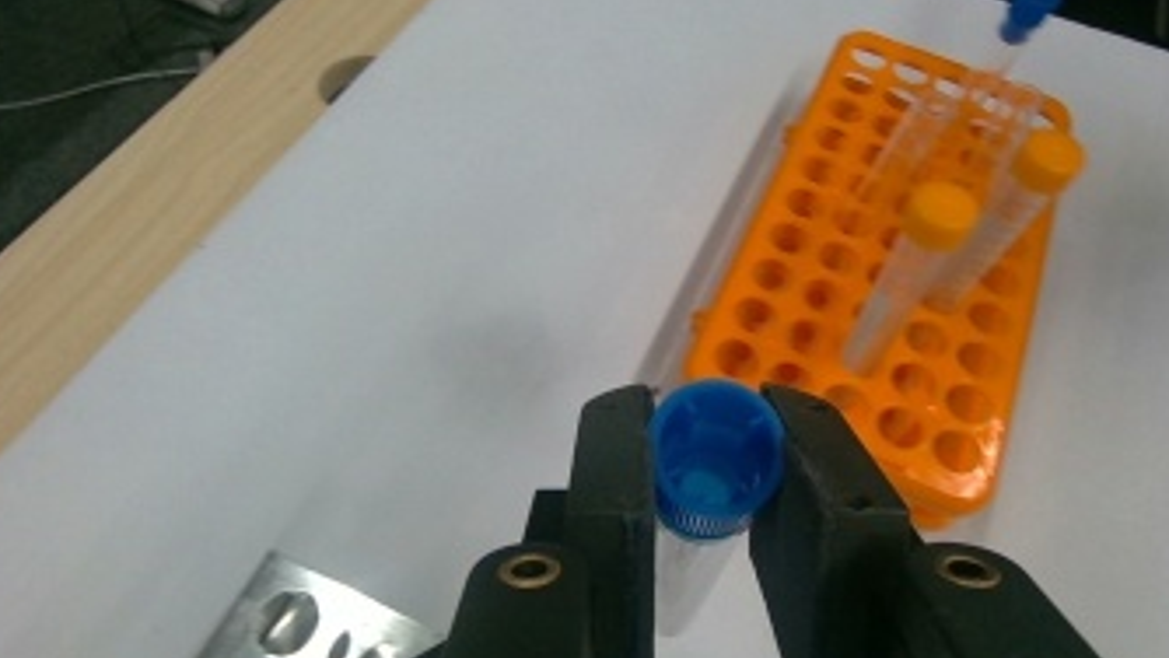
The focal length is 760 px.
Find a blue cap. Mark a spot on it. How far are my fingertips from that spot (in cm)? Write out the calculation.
Where the fingertips would meet: at (698, 449), depth ≈ 11.4 cm
Blue cap: at (712, 425), depth ≈ 9.2 cm
Ahead = object depth - fingertip depth = 9.2 - 11.4 = -2.2 cm
Right of the fingertips ≈ 0.0 cm
Down from the fingertips ≈ -0.4 cm
Total distance = √(ahead² + right² + down²) = √((-2.2)² + 0.0² + (-0.4)²) = 2.2 cm
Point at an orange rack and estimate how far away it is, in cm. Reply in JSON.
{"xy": [929, 407], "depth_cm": 29.3}
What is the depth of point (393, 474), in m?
0.315
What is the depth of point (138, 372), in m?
0.327
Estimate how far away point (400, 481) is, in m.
0.314
